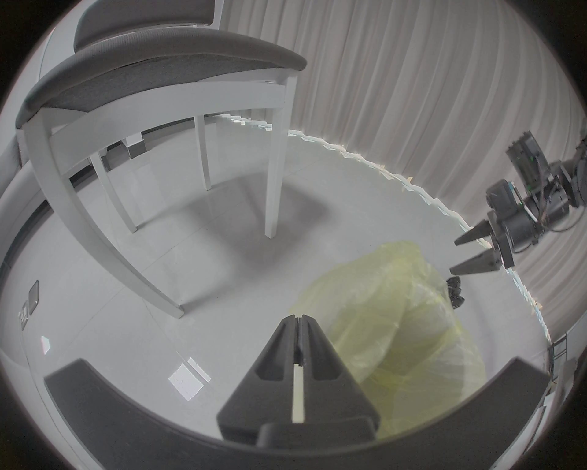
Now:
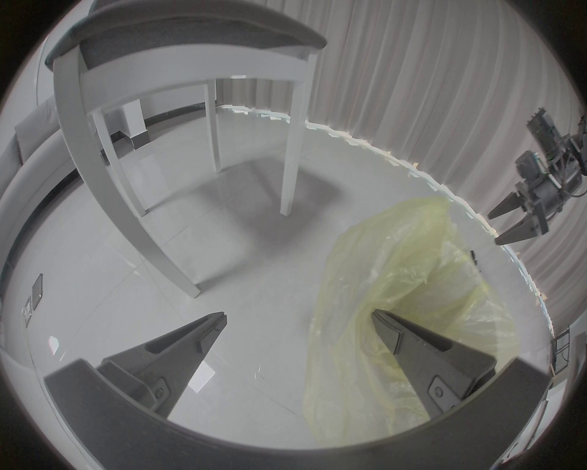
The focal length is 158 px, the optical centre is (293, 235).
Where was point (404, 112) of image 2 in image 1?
[398, 125]
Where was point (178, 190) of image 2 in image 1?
[168, 206]
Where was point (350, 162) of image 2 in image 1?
[342, 178]
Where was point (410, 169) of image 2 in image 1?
[404, 182]
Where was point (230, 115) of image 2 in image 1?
[227, 126]
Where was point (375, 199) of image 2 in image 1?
[365, 217]
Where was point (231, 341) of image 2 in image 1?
[211, 361]
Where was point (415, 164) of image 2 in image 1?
[409, 178]
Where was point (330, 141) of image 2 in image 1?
[325, 154]
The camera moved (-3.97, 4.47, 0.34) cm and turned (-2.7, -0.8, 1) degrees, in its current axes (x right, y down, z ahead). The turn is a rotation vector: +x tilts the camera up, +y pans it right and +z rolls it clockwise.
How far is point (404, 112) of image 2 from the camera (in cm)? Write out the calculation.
Match in image 1: (398, 125)
Lens distortion: too large to triangulate
Estimated depth: about 80.2 cm
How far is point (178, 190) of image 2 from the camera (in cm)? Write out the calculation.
Match in image 1: (168, 206)
Lens distortion: too large to triangulate
Estimated depth: about 49.8 cm
